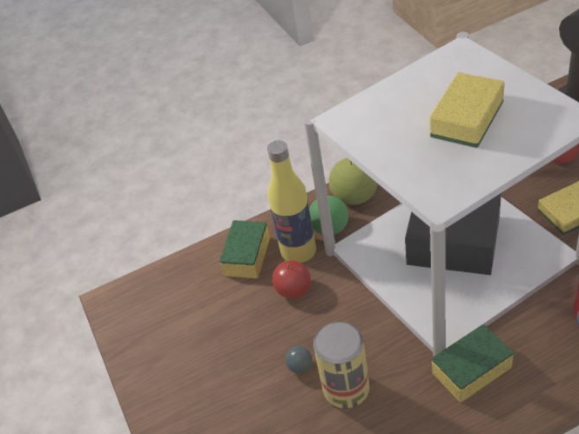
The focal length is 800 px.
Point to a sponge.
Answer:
(467, 110)

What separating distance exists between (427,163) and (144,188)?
179.7 cm

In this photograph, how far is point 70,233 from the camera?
2.593 metres

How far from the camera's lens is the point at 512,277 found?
121.8 cm

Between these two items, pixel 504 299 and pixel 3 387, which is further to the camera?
pixel 3 387

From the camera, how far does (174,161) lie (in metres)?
2.764

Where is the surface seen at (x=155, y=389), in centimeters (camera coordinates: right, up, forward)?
(-20.0, -25.7, 118.6)

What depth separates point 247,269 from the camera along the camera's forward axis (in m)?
1.288

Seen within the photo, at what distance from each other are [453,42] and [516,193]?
305mm

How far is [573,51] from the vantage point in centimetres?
134.3

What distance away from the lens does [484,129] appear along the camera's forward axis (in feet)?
3.388

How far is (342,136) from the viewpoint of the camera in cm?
108.2

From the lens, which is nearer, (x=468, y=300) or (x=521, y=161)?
(x=521, y=161)

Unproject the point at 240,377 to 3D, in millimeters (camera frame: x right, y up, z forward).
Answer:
(-72, -238, 1178)

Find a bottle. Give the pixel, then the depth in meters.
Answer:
(289, 207), 1.218 meters

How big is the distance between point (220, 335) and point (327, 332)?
23.6 centimetres

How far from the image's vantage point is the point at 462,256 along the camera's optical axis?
121.1 centimetres

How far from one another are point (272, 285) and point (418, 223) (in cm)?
25.4

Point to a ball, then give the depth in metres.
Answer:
(299, 359), 1.143 metres
